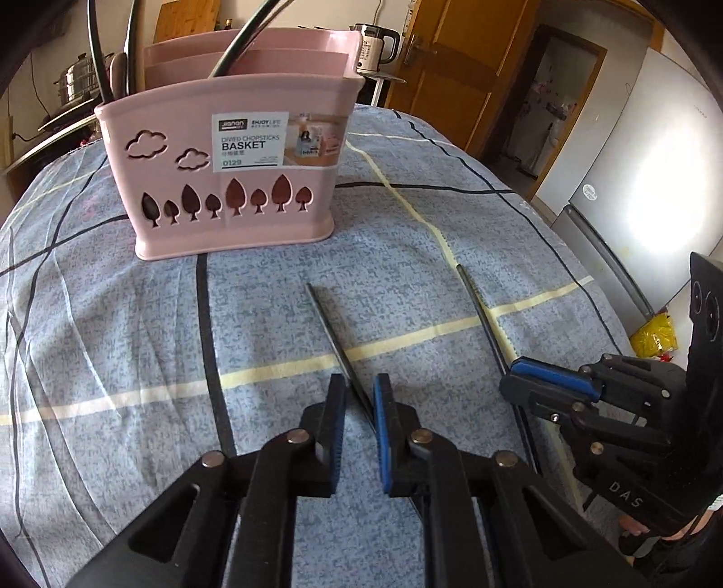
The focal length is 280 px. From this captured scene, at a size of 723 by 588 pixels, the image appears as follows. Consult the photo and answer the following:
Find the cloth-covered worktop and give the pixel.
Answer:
[113, 317]

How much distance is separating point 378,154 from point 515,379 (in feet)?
0.89

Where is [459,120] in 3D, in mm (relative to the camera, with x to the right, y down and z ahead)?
(593, -1106, 1255)

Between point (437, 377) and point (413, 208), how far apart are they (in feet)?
0.50

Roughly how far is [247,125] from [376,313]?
121 mm

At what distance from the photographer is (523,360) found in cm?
13.8

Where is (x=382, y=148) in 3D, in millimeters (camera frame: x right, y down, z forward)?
(31, -201, 301)

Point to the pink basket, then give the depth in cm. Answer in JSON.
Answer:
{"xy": [226, 181], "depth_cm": 12.8}

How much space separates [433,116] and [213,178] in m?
1.53

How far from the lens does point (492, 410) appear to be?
0.13 metres

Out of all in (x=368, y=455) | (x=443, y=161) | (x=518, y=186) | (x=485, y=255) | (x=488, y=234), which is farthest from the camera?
(x=518, y=186)

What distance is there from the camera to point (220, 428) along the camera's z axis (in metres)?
0.10

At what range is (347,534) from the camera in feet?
0.29

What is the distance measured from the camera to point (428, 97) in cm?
108.0

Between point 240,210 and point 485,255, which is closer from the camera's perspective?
point 240,210

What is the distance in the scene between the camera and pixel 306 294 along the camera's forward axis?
0.498 ft

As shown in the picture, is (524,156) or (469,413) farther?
(524,156)

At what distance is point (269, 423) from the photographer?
0.356ft

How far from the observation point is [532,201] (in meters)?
2.25
